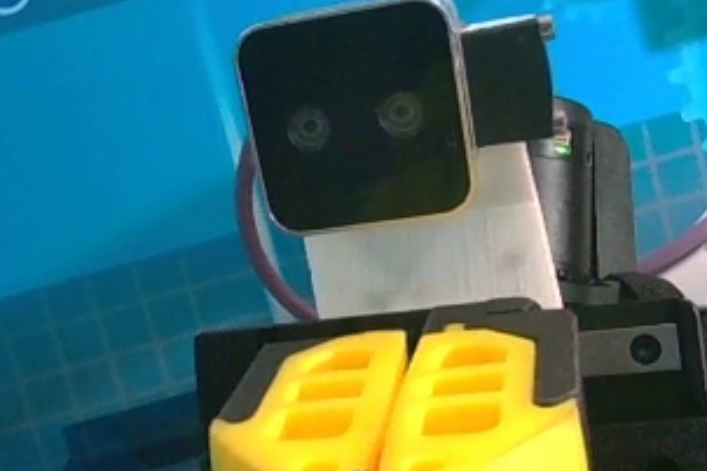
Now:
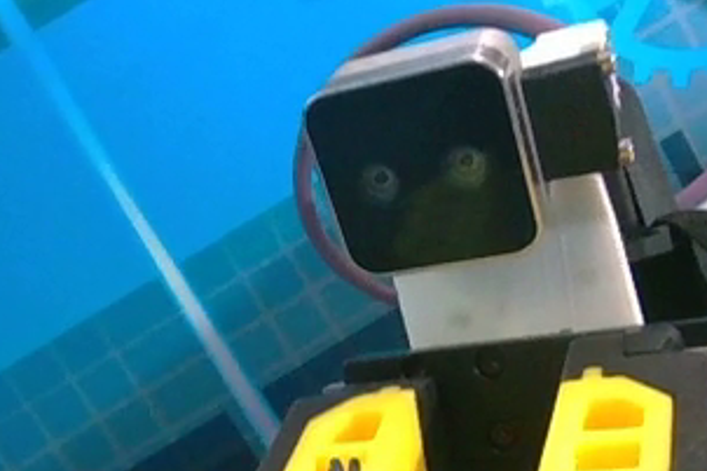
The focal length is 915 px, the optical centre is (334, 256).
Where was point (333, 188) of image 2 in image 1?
moved
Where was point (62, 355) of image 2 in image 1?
[141, 276]
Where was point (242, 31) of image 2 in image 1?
hidden
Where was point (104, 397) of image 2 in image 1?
[167, 325]
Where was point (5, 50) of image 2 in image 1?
out of view
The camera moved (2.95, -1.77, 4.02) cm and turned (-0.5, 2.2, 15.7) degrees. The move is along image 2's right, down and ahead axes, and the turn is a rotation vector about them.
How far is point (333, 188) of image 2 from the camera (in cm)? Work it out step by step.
Match in image 1: it moved, so can't triangulate
Depth by eye ≈ 19.1 cm
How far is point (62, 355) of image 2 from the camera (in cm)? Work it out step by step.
Match in image 1: (141, 276)
Lens distortion: small
With the camera's turn undone = (141, 276) rotated by (0.5, -2.2, -15.7) degrees = (116, 325)
Parallax in x = 116 − 62 = 54 px
Pixels from centre = 116 − 334 = -218 px
Depth = (focal length × move right − pixels from centre × move ahead) ÷ parallax = (915 × 2.95 − (-218) × 4.02) ÷ 54 = (2699.25 − (-876.36)) ÷ 54 = 3575.61 ÷ 54 = 66.2 cm
